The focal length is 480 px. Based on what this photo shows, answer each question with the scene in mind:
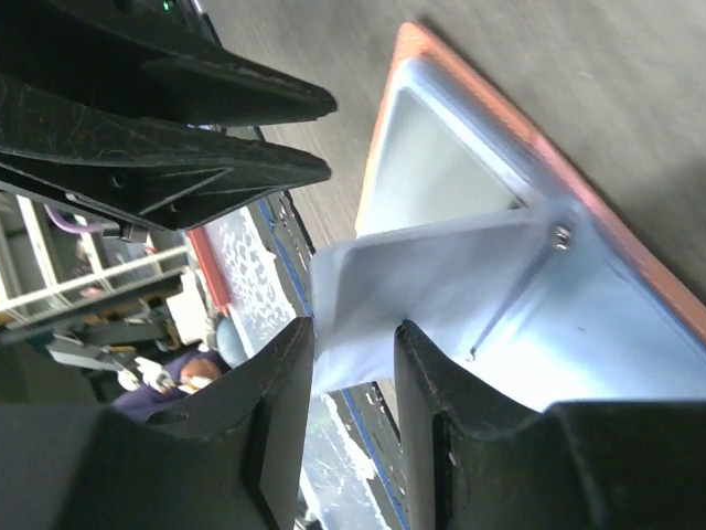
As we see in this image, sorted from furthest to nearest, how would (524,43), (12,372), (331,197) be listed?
(12,372)
(331,197)
(524,43)

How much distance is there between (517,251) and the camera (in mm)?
129

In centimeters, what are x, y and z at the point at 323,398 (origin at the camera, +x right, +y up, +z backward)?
(-2.6, -11.9, -42.5)

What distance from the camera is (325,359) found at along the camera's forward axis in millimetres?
152

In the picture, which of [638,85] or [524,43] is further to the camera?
[524,43]

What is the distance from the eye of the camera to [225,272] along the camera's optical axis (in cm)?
73.0

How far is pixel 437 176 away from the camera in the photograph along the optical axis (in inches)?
6.28

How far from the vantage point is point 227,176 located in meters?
0.186

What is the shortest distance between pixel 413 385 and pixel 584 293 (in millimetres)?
52

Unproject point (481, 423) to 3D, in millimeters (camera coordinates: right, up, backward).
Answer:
(19, -23, -69)

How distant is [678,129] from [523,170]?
0.038 metres

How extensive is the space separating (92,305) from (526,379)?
12.764ft

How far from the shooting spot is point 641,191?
10.3 cm

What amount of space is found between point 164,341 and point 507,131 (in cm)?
109.4

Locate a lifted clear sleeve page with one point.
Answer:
(417, 282)

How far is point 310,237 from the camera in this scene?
32.2cm

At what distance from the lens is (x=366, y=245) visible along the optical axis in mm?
118
